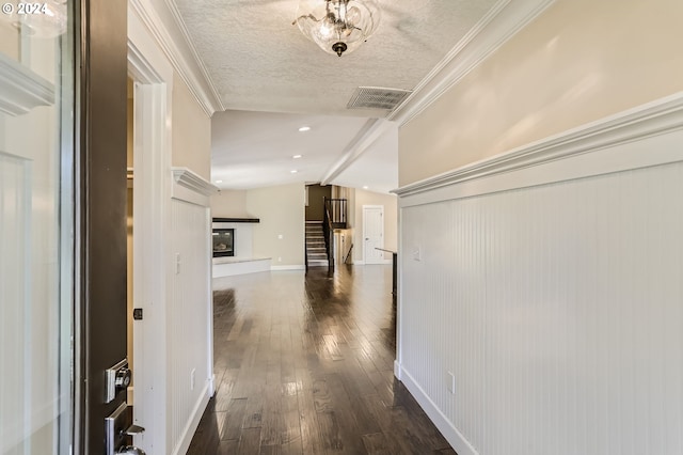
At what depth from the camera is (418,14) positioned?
1.55 m

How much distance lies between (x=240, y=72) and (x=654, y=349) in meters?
2.34

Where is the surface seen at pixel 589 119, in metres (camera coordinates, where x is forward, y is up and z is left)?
(1.15, 0.37, -0.86)

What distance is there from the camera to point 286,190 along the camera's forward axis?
10.4 m

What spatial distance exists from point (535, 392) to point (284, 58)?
2.10 metres

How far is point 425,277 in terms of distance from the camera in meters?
2.39

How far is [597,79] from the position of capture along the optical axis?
1130mm

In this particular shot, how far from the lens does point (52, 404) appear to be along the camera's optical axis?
1.99 ft

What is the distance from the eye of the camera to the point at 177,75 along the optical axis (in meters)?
1.86

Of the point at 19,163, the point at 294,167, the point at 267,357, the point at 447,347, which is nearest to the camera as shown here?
the point at 19,163

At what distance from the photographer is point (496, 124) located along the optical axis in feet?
5.42

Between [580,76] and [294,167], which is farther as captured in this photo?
[294,167]

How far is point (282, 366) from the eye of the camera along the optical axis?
3.21 m

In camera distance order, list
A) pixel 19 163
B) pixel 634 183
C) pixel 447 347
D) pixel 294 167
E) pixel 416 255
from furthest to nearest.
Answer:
pixel 294 167 > pixel 416 255 > pixel 447 347 > pixel 634 183 > pixel 19 163

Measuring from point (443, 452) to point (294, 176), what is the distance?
789 cm

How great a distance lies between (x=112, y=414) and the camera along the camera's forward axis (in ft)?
2.24

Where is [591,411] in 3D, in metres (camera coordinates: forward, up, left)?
(1.13, -0.62, -0.85)

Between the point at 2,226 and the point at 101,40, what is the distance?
15.6 inches

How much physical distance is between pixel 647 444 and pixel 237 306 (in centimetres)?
547

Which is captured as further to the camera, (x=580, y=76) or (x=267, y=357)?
(x=267, y=357)

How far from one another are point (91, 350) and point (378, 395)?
2448mm

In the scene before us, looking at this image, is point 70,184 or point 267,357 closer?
point 70,184

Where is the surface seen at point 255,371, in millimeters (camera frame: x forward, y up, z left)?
(3107, -1338, 801)
